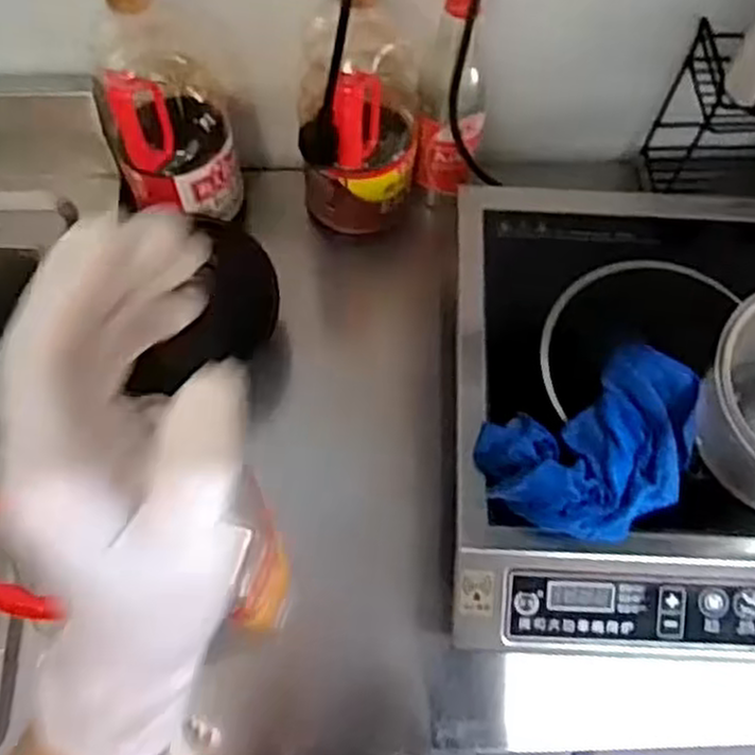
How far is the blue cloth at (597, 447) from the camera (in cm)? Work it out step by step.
Endpoints: (475, 443), (694, 443)
Actual size ≈ 17.6 cm
Apparent size = 694 − 475 = 219 px
Focal length ≈ 800 px
Distance from the camera = focal length × actual size / apparent size = 800 × 17.6 / 219 = 64.3 cm
